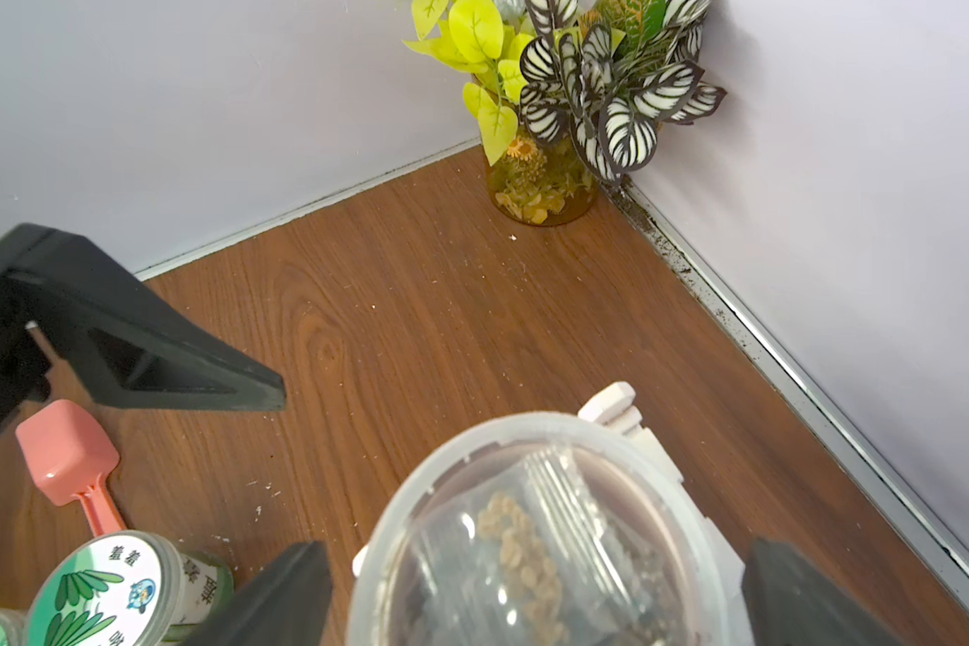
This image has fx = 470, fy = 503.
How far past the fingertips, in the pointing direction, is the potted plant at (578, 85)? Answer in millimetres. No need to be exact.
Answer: Approx. 309 mm.
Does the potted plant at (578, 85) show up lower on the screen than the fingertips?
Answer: No.
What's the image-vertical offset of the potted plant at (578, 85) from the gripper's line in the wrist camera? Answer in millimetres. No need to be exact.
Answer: Up by 66 mm.
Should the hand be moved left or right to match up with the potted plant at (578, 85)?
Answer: Right.
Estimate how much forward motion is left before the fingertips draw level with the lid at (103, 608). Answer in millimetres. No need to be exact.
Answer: Approx. 124 mm.
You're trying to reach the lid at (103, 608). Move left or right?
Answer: Left.
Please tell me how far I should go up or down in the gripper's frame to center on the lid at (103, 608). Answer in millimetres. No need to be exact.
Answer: Down by 209 mm.
